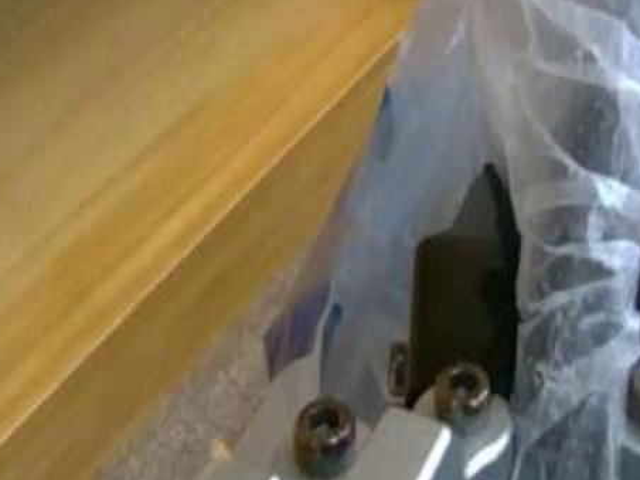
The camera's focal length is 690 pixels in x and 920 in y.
<question>Work out how far the bunched bag @ (595, 40) is from the camera's viewpoint. Round it.</question>
<answer>Approx. 4 inches.</answer>
<question>I want to know how far the spot at pixel (317, 118) is from the camera. Round it.</question>
<answer>Approx. 18 inches.</answer>
<question>How far is the spot at pixel (581, 317) away from the spot at pixel (317, 118)? Round it.</question>
<answer>Approx. 14 inches.</answer>
<question>Which one is deeper in the image, the spot at pixel (91, 358) or the spot at pixel (256, 58)?</question>
<answer>The spot at pixel (256, 58).</answer>
<question>Identify the one closer to the camera: the spot at pixel (581, 317) or the spot at pixel (177, 358).</question>
<answer>The spot at pixel (581, 317).</answer>
<question>What depth does the camera see the spot at pixel (230, 48) at? Round it.</question>
<answer>Approx. 19 inches.</answer>
